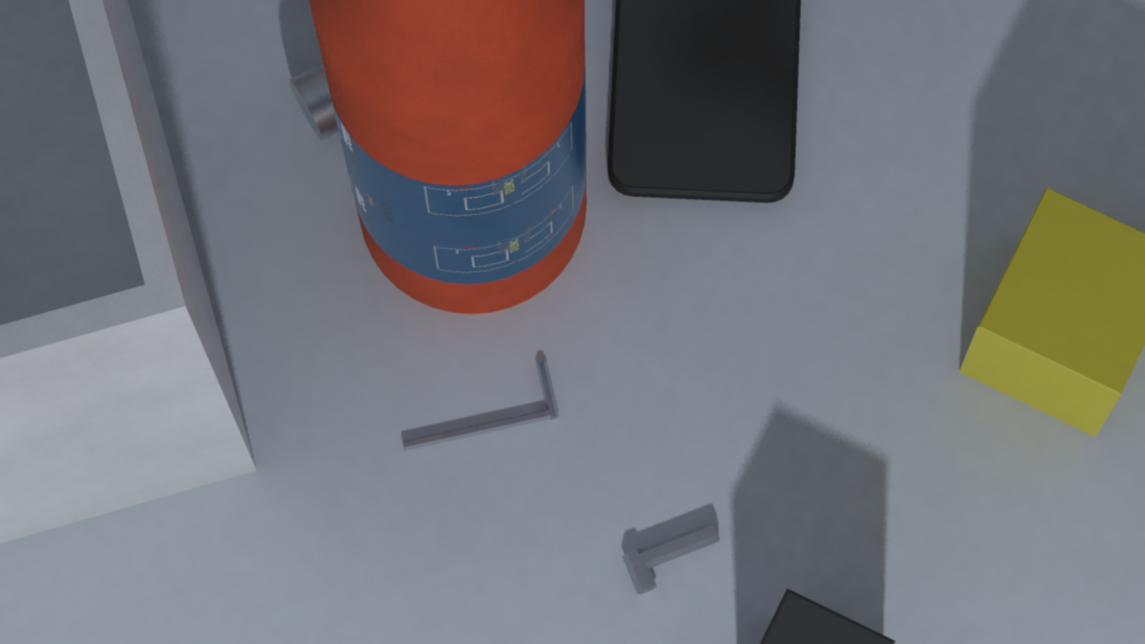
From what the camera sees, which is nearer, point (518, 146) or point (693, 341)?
point (518, 146)

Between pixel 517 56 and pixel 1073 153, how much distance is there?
0.324 metres

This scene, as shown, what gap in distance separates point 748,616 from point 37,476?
26.8 cm

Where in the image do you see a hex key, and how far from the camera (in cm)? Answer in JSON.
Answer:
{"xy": [498, 423], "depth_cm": 122.7}

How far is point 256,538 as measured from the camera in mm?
1219

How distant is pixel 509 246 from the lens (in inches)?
46.06

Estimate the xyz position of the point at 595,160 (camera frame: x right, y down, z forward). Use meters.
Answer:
(0.009, -0.063, 1.260)

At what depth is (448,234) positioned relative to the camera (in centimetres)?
114.7

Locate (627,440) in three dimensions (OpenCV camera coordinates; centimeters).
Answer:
(2.1, 4.5, 122.9)

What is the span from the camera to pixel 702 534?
1.211 m

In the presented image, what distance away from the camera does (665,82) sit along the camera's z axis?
1260 millimetres

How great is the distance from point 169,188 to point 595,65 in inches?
7.70

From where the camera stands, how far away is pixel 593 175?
125.8 centimetres

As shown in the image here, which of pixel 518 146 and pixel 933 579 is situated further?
pixel 933 579

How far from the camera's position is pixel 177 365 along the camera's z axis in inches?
42.19

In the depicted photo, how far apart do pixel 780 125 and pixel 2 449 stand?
334mm

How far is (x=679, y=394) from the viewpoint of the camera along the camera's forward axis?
1234 millimetres
